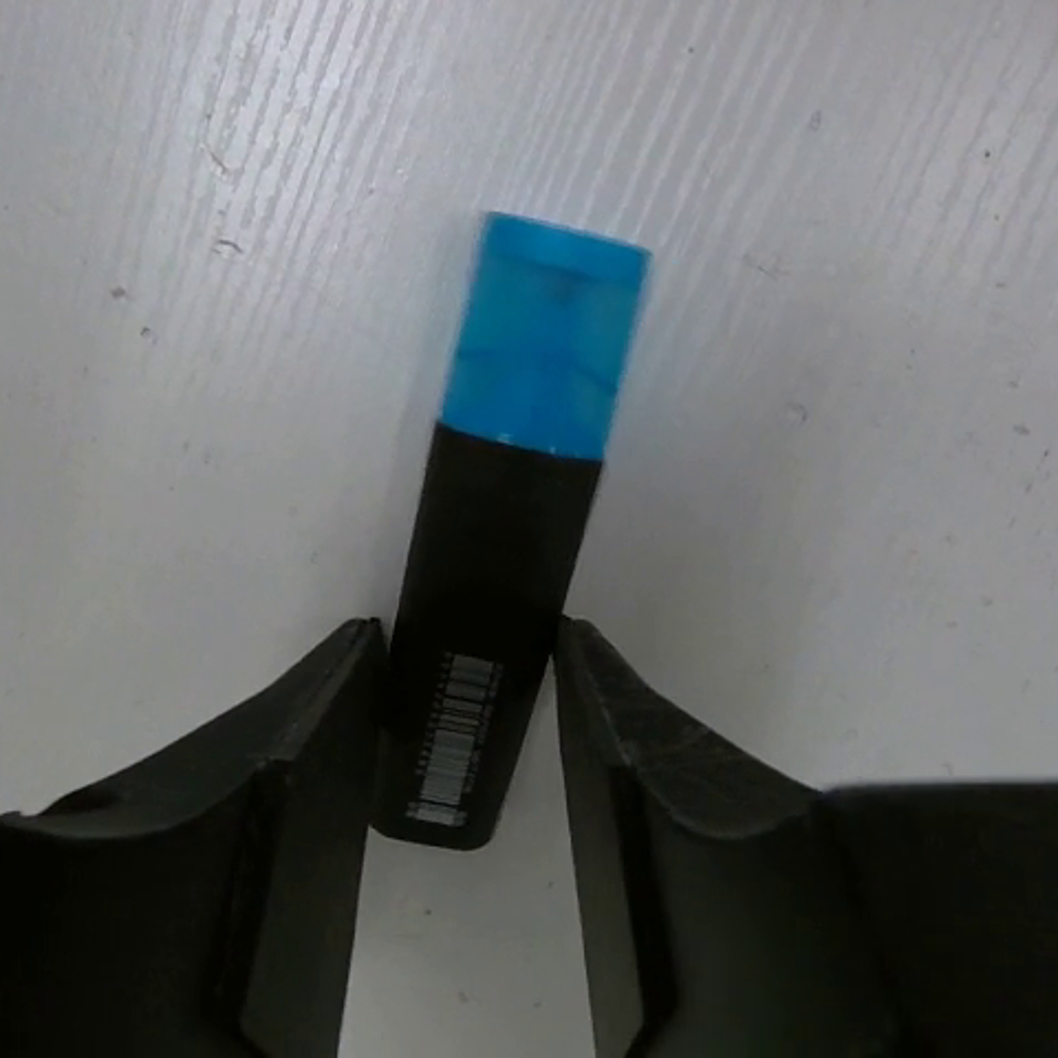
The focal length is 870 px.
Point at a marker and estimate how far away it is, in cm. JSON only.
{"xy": [552, 309], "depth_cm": 12.3}
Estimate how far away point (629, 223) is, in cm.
13.3
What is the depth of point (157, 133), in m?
0.126
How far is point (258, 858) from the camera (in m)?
0.075
